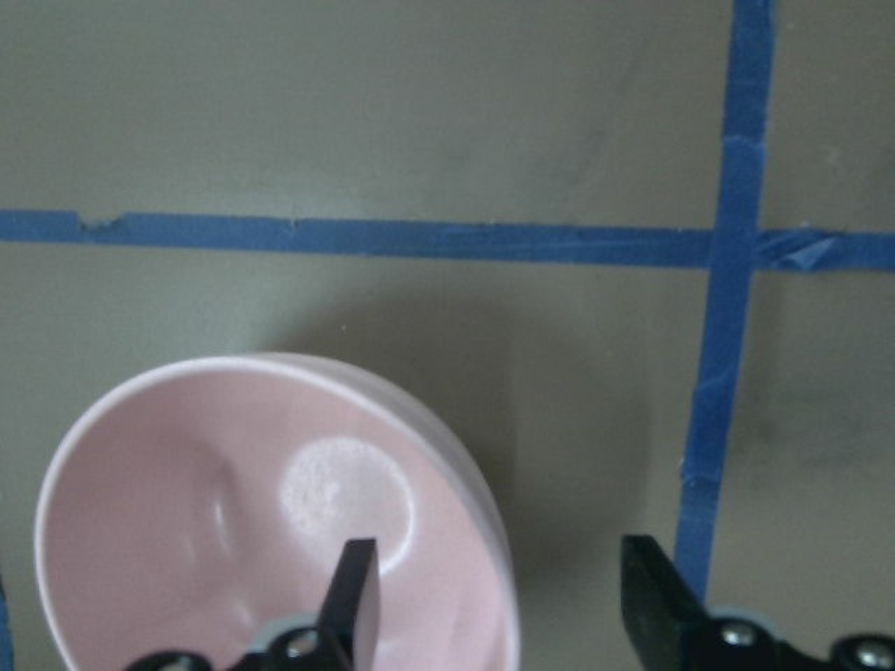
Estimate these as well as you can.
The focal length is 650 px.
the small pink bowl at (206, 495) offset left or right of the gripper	3.4 in to the left
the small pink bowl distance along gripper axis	1.3 in
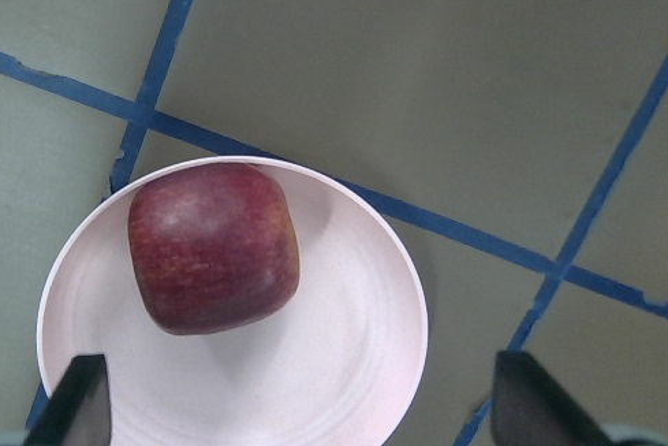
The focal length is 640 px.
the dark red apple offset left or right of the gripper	1.2 in to the left
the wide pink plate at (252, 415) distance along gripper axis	7.1 in
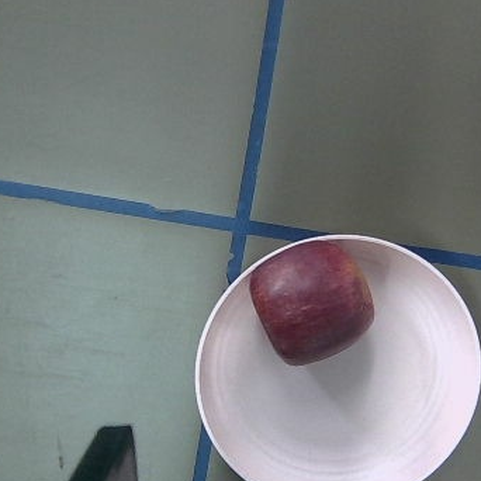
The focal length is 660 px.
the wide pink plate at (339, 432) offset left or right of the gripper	0.9 in to the right
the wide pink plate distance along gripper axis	11.9 in
